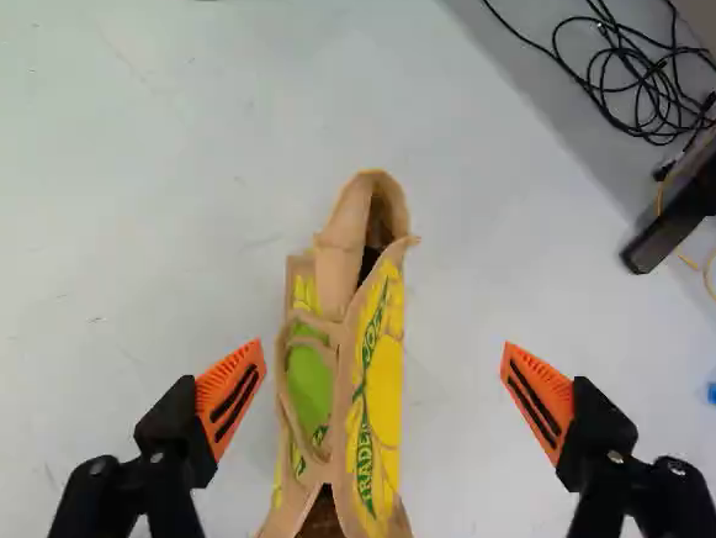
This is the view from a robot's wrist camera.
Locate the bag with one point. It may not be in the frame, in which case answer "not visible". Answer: (386, 410)
